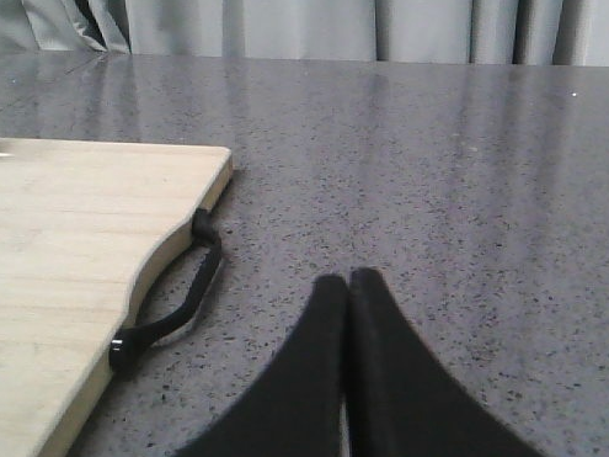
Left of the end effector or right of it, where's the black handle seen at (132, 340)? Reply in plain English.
In this image, the black handle seen at (132, 340) sits on the gripper's left.
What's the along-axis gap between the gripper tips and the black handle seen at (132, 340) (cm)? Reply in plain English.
Only counting the approach direction, the black handle seen at (132, 340) is forward of the fingertip plane by 9.3 centimeters.
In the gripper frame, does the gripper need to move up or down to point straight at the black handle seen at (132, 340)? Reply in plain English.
To aim directly at the black handle seen at (132, 340), the end effector must shift, in its own frame, down.
